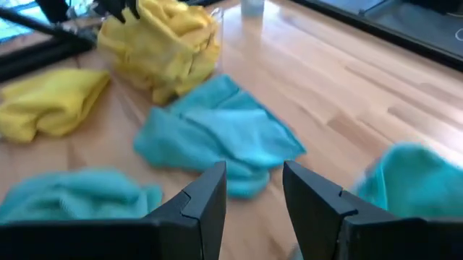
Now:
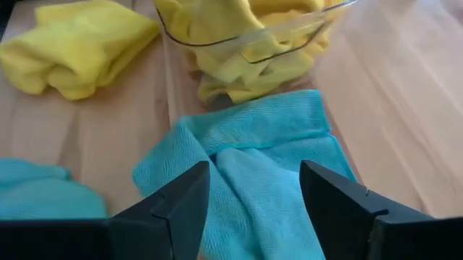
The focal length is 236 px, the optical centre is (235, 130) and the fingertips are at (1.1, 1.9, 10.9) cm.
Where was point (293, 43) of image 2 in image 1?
[200, 46]
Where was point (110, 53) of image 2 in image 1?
[84, 92]
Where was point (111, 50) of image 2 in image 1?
[84, 91]
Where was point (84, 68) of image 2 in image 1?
[71, 104]
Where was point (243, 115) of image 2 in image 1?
[188, 97]
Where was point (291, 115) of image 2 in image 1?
[216, 89]
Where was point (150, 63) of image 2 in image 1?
[111, 97]
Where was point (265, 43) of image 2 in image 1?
[185, 49]
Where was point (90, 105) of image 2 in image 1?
[77, 135]
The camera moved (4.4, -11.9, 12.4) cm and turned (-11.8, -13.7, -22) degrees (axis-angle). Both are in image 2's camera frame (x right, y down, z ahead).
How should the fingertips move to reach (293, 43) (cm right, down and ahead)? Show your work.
In image 1: (200, 46)
Lens distortion: small
Corrected for the turn = (200, 46) rotated by (11.8, 13.7, 22) degrees = (303, -11)
Parallax in y = -11 - 43 = -54 px
Pixels from centre = -11 - 130 = -141 px
Depth = (focal length · move down - pixels from centre · move ahead) / parallax = (236 · (-11.9) - (-141) · 12.4) / (-54) = (-2808.4 - (-1748.4)) / (-54) = -1060 / (-54) = 19.6 cm
Right of the camera = (x - centre x) · depth / focal length = (293 - 235) · 19.6 / 236 = 4.8 cm
Down from the camera = (y - centre y) · depth / focal length = (43 - 130) · 19.6 / 236 = -7.2 cm
From the fingertips = (right, down, depth) - fingertips = (4.8, -7.2, 19.6) - (1.1, 1.9, 10.9) = (3.7, -9.1, 8.7) cm
Between the fingers? no
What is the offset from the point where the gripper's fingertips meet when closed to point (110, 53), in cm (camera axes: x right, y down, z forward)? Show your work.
In image 1: (84, 92)
Lens distortion: small
Corrected for the turn = (84, 92) rotated by (11.8, 13.7, 22) degrees = (177, 5)
Parallax in x = 177 - 110 = 67 px
Pixels from centre = 177 - 235 = -58 px
Depth = (focal length · move right - pixels from centre · move ahead) / parallax = (236 · 4.4 - (-58) · 12.4) / 67 = (1038.4 - (-719.2)) / 67 = 1757.6 / 67 = 26.2 cm
Right of the camera ≈ -14.0 cm
Down from the camera ≈ -8.7 cm
From the fingertips = (right, down, depth) - fingertips = (-14.0, -8.7, 26.2) - (1.1, 1.9, 10.9) = (-15.1, -10.6, 15.3) cm
Between the fingers? no
